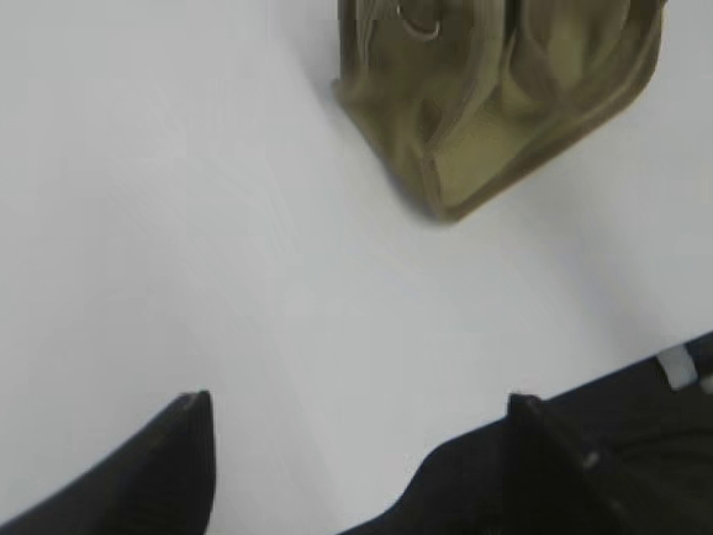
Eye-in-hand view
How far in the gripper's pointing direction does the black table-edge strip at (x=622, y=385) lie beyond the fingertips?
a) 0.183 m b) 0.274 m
b
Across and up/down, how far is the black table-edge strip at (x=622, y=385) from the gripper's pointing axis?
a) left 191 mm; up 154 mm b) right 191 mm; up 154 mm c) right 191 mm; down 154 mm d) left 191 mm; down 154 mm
c
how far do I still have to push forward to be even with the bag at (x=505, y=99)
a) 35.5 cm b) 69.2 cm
a
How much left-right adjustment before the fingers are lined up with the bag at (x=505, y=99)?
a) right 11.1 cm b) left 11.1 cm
a
